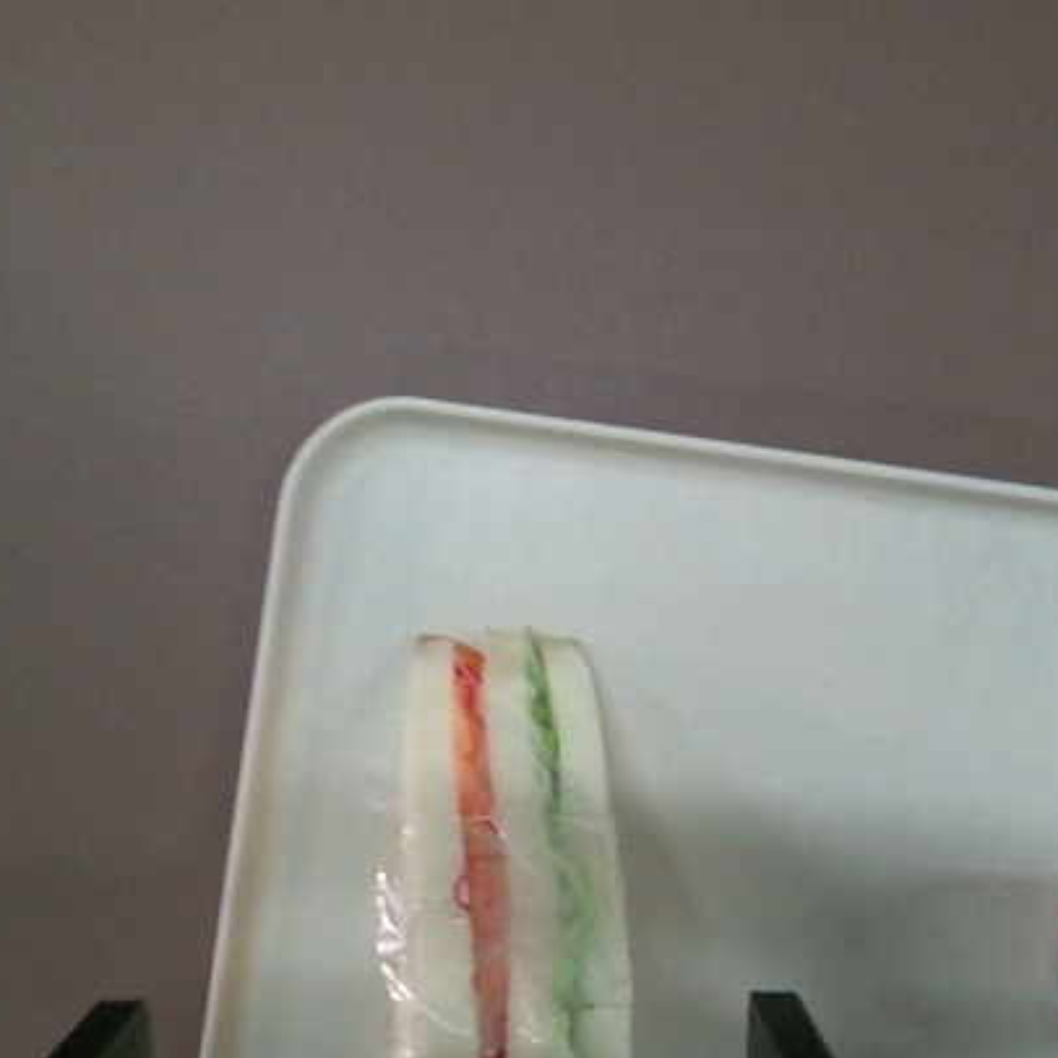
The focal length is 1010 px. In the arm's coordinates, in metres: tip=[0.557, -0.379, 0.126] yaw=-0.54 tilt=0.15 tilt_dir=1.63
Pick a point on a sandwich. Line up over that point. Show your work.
Sandwich: pixel (512, 939)
Going straight down, the gripper lands at: (486, 865)
Offset right in the image ≈ 0.006 m
Offset up in the image ≈ -0.013 m
Image right, in the arm's axes = (cos(yaw), sin(yaw)) = (cos(-0.54), sin(-0.54)) = (0.858, -0.514)
Image up, in the arm's axes = (-sin(yaw), cos(yaw)) = (0.514, 0.858)
Move = offset right · image right + offset up · image up = 0.006 · (0.858, -0.514) + (-0.013) · (0.514, 0.858) = (-0.002, -0.014) m
New position = tip + move = (0.557, -0.379) + (-0.002, -0.014) = (0.555, -0.393) m
Length of the move = √((-0.002)² + (-0.014)²) = 0.014 m
Lined up before the move (within 0.02 m)? 0.014 < 0.02, so yes
